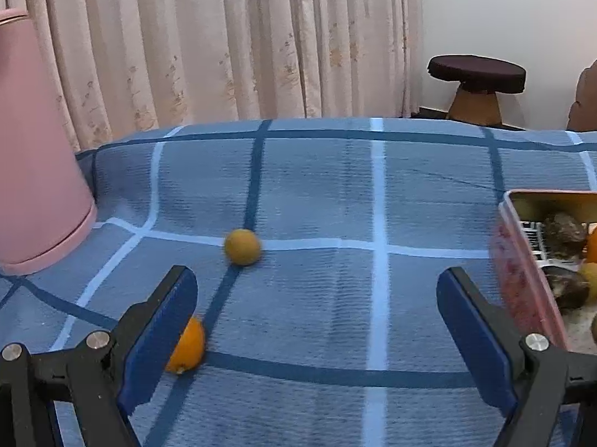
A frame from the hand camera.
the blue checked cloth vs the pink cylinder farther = The pink cylinder.
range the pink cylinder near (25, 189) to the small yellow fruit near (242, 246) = 0.201 m.
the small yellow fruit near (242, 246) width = 0.027 m.
